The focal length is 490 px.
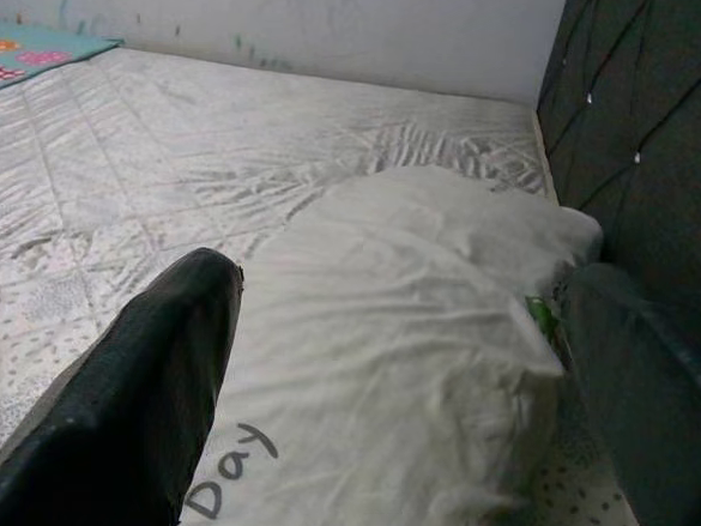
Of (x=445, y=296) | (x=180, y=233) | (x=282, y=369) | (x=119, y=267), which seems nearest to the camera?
(x=282, y=369)

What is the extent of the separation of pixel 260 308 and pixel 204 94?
0.957m

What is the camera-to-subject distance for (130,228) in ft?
2.345

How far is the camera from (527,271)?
1.456 ft

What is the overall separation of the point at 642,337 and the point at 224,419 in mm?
285

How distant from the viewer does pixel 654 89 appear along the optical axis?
1.798 ft

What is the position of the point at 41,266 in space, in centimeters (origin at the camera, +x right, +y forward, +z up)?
(-39.7, 63.3, -0.5)

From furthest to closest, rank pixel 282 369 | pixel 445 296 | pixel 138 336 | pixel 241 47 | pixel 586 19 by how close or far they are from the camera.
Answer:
pixel 241 47, pixel 586 19, pixel 445 296, pixel 282 369, pixel 138 336

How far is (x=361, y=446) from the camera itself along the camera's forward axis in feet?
0.980

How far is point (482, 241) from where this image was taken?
455 millimetres

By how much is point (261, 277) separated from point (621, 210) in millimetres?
447

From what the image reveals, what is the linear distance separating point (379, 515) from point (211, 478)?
0.334ft

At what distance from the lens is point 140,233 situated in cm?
70.6

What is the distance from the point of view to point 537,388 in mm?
365

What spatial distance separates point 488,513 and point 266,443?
14.2 centimetres

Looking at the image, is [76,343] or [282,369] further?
[76,343]

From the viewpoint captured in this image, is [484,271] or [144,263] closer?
[484,271]

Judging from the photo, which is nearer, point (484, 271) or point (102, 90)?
point (484, 271)

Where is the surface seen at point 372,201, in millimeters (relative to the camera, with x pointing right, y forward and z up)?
(24, 519, 65)

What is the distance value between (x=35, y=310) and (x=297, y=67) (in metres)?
1.009

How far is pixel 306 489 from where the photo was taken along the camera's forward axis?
0.930ft

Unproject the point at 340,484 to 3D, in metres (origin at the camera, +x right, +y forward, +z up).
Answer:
(-0.005, 0.285, -0.129)

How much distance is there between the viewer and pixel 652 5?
0.593 meters
